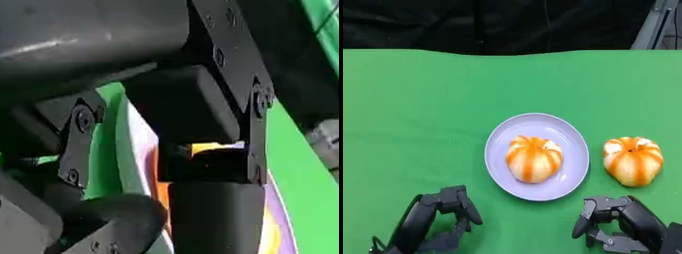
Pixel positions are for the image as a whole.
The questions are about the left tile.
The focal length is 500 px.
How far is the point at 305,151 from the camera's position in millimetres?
651

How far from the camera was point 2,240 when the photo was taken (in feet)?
0.29

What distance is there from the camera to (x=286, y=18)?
3.144 ft

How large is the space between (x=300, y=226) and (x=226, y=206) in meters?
0.38

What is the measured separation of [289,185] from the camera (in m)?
0.53

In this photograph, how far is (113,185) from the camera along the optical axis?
10.41 inches

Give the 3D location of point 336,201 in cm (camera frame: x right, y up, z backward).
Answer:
(22.8, -10.1, -66.5)

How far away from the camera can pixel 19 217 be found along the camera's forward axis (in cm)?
9.4

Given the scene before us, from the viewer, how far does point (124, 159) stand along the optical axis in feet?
0.81

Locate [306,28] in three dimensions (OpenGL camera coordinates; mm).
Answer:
(260, 186, -963)

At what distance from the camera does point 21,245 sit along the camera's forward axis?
0.09 metres

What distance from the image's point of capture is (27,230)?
0.10 m

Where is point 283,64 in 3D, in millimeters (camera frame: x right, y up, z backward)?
(228, 125, -1009)
